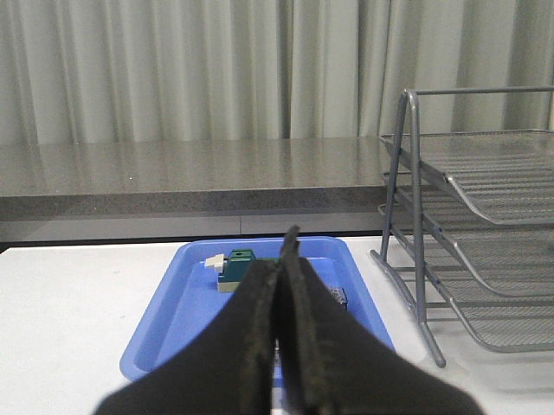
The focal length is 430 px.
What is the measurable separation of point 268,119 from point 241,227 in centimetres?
56.3

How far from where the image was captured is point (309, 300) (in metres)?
0.09

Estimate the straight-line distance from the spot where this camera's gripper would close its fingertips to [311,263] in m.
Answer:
0.54

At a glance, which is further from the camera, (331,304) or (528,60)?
(528,60)

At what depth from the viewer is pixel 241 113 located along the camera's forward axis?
123.4cm

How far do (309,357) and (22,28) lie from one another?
4.565ft

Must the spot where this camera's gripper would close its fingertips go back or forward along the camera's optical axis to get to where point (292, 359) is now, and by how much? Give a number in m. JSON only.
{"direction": "back", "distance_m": 0.032}

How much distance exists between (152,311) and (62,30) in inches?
40.87

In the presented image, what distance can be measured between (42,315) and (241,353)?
0.56m

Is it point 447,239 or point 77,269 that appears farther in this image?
point 77,269

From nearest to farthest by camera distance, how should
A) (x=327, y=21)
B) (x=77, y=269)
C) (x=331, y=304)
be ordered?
(x=331, y=304) < (x=77, y=269) < (x=327, y=21)

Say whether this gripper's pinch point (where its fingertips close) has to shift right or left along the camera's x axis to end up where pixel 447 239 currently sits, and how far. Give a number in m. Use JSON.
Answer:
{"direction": "right", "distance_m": 0.162}

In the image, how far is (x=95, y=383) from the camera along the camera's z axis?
414mm

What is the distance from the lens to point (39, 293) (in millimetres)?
581

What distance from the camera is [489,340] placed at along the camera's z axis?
1.406 feet

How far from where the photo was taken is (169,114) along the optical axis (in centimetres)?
125.7

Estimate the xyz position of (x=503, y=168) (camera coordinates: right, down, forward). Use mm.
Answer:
(294, -29, 562)

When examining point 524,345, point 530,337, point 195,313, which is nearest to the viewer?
point 524,345

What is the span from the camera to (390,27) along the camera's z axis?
3.987 feet

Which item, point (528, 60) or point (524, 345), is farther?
point (528, 60)

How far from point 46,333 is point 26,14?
3.351 ft

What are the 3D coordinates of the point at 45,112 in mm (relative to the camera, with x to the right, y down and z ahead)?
(-669, -223, 1240)

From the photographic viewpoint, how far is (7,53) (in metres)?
1.20

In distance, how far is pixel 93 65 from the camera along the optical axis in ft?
4.02

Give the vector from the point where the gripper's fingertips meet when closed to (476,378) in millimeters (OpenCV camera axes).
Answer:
(189, 145, 292)

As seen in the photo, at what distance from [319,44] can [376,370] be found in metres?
1.24

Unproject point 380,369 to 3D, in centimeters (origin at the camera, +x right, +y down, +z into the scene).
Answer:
(1.5, 2.6, 6.2)
